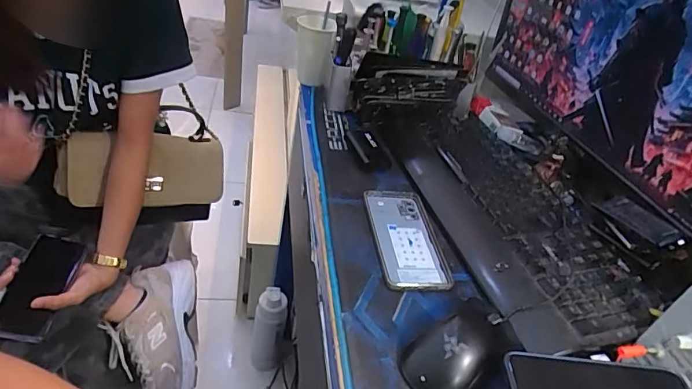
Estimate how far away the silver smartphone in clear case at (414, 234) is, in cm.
55.8
